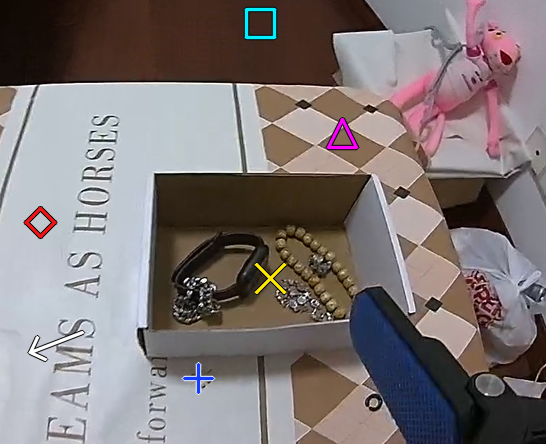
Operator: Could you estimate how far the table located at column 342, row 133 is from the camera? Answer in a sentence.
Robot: From the viewpoint of this photo, the table located at column 342, row 133 is 19 inches away.
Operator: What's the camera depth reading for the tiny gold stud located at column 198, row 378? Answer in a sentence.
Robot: From where the picture was taken, the tiny gold stud located at column 198, row 378 is about 12 inches away.
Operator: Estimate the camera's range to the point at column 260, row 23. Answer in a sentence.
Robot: The z-distance from the camera to the point at column 260, row 23 is 53 inches.
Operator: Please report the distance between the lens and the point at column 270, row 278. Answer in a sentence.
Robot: The depth of the point at column 270, row 278 is 14 inches.
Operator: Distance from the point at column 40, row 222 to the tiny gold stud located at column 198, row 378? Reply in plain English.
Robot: Straight-line distance, the tiny gold stud located at column 198, row 378 to the point at column 40, row 222: 7 inches.
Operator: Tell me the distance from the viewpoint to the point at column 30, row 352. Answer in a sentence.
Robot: In this image, the depth of the point at column 30, row 352 is roughly 11 inches.
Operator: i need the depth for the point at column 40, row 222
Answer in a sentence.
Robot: In camera coordinates, the point at column 40, row 222 has a depth of 14 inches.
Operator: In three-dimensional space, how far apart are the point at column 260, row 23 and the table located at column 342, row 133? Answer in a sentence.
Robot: As the crow flies, the point at column 260, row 23 to the table located at column 342, row 133 is 41 inches.
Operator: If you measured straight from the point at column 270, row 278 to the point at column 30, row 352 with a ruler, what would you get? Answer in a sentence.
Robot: As the crow flies, the point at column 270, row 278 to the point at column 30, row 352 is 8 inches.
